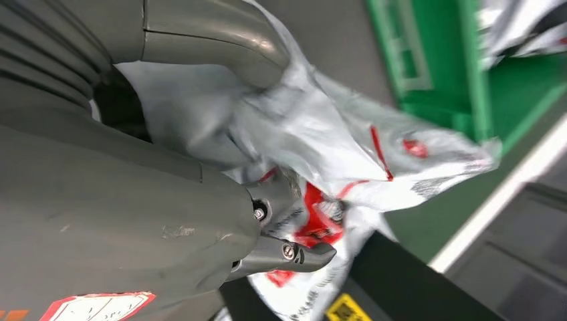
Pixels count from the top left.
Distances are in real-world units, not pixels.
1. I'm wondering how far the spot at (228, 294) is from the spot at (446, 284). Roughly is fine.
~19 centimeters
2. Give the depth of the spot at (446, 284) relative to the camera. Roughly is fine.
Estimated at 19 centimeters.
3. In terms of distance to the camera, which is greater: the spot at (228, 294) or the spot at (331, 304)?
The spot at (228, 294) sits farther back.
